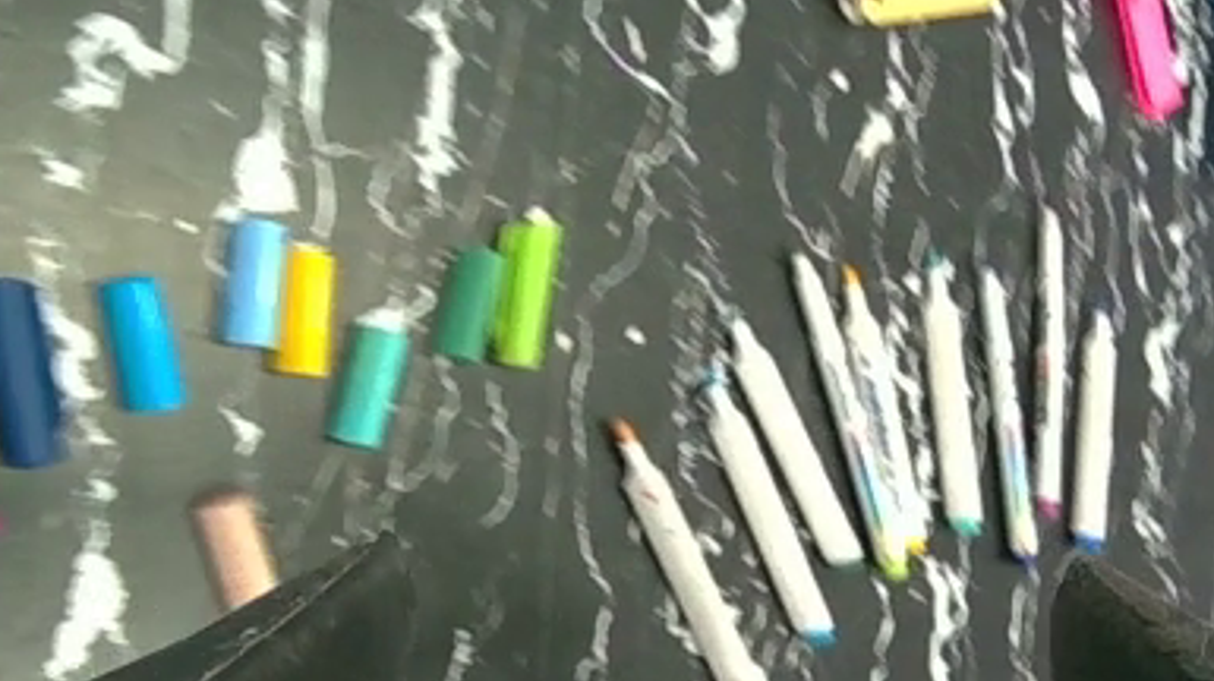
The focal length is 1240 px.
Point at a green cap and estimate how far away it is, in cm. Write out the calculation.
Position in the image: (468, 294)
Opposite edges: (453, 356), (481, 246)
Size in the image = sqrt((481 - 453)**2 + (356 - 246)**2) = 114 px
Real size ~ 3.1 cm
Depth = focal length * real size / size in the image = 1240 * 3.1 / 114 = 33.7 cm
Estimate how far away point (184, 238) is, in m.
0.289
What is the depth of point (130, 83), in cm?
27.8
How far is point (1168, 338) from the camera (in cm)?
60.4
